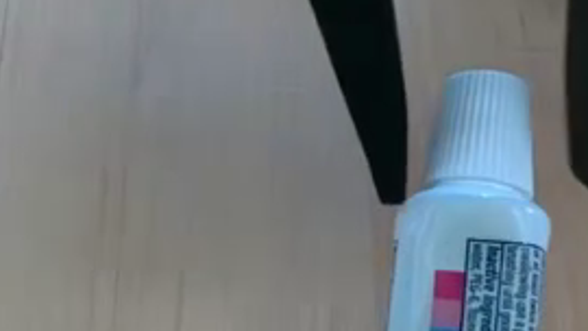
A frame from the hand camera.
Query: the small white toothpaste tube @ (471, 319) further than 19 cm from cam
1. Yes
2. No
Result: 2
Query: the surface at (260, 288) further than 10 cm from cam
1. No
2. Yes
Result: 2
Query: the surface at (504, 305) further than 5 cm from cam
1. Yes
2. No
Result: 1
Query: the surface at (408, 55) further than 7 cm from cam
1. Yes
2. No
Result: 1
Query: the surface at (388, 177) further than 8 cm from cam
1. Yes
2. No
Result: 1
Query: the surface at (142, 40) further than 7 cm from cam
1. No
2. Yes
Result: 2
Query: The small white toothpaste tube @ (471, 319) is how far from the surface at (388, 177)?
1. 1.4 cm
2. 2.4 cm
Result: 2
Query: What's the camera depth reading for the surface at (434, 70)?
1. 8.6 cm
2. 26.2 cm
3. 15.0 cm
4. 4.9 cm
Result: 3
